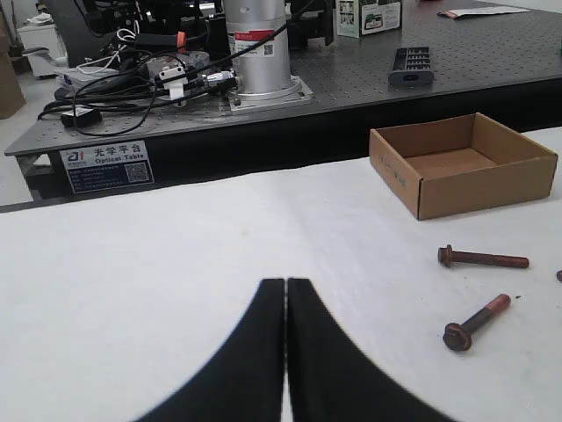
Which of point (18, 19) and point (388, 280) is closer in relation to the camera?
point (388, 280)

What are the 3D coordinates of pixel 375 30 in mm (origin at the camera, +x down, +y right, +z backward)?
(-404, 234, -1087)

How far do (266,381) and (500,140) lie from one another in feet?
1.775

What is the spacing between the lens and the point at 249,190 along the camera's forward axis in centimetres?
55.2

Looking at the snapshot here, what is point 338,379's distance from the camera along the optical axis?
0.071m

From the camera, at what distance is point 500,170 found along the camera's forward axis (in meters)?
0.442

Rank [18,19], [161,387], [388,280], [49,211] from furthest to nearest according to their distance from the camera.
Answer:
[18,19]
[49,211]
[388,280]
[161,387]

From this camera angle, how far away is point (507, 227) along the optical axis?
1.415 feet

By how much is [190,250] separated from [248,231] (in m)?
0.063

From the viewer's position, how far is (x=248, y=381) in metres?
0.070

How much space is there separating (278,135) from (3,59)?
3222 millimetres

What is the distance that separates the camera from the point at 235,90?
697mm

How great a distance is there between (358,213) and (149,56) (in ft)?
1.616

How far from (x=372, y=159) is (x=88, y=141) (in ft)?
1.293

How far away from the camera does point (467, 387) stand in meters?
0.283

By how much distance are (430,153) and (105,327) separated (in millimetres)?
444

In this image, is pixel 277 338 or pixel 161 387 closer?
pixel 277 338

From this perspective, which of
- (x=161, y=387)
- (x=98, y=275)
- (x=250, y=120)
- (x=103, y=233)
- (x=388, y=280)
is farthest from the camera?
(x=250, y=120)

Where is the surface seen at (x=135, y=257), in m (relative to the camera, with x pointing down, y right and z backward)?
(0.066, -0.150, -0.447)

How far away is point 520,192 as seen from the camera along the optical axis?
1.504 feet

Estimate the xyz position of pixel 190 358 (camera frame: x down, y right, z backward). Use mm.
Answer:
(124, -68, -326)

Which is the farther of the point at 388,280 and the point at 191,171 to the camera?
the point at 191,171

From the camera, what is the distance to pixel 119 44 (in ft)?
3.053
